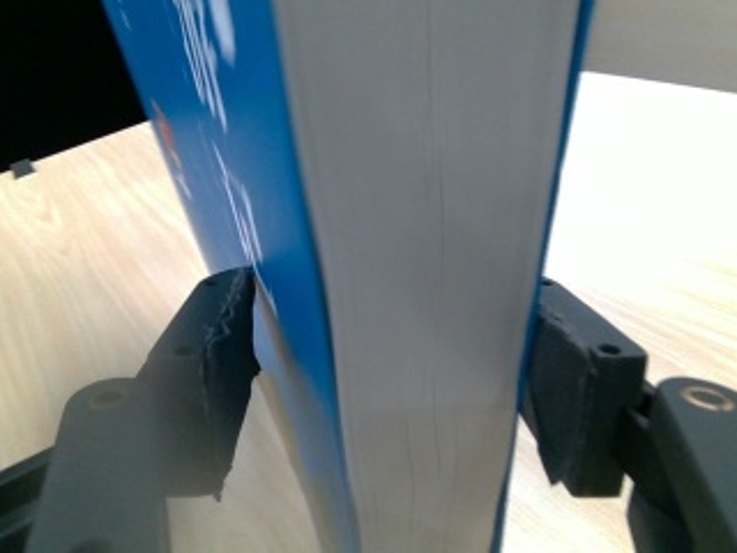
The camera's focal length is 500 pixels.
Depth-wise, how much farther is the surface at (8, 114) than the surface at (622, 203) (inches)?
Around 29.8 inches.
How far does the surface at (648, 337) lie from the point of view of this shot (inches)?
Around 9.9 inches.
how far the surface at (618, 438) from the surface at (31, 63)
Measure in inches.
Around 54.3 inches.
